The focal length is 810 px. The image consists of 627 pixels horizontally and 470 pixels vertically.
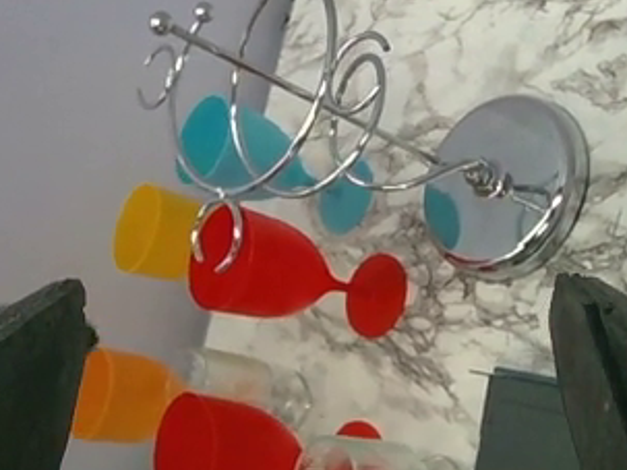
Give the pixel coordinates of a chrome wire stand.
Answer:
(307, 125)

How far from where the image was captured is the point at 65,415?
142mm

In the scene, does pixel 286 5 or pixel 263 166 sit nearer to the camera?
pixel 263 166

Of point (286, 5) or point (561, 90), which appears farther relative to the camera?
point (286, 5)

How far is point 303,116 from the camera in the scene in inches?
34.48

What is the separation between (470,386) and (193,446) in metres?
0.208

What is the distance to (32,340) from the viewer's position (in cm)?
12.8

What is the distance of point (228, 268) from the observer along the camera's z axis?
0.595 m

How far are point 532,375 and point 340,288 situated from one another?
0.698 feet

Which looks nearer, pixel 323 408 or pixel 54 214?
pixel 323 408

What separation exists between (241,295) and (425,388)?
0.172 metres

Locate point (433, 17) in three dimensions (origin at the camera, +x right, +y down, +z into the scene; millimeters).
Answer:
(114, -207, 757)

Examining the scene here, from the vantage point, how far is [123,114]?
2.939ft

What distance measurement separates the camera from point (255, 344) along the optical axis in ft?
2.761

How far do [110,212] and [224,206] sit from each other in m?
0.326

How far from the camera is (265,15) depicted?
3.276ft

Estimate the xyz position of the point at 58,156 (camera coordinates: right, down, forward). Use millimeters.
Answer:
(-265, -83, 857)

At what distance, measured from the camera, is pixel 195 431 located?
58.7 cm
